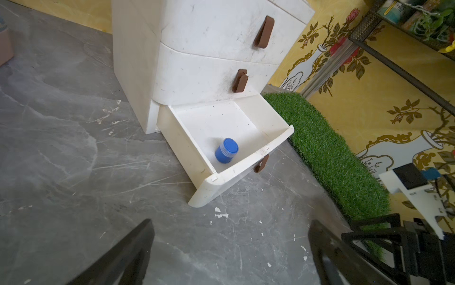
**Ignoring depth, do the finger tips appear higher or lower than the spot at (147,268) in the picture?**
higher

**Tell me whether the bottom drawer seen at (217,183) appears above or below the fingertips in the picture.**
above

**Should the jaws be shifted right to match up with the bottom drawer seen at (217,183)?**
no

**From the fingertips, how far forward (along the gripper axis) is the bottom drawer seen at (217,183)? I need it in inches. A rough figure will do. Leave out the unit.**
3

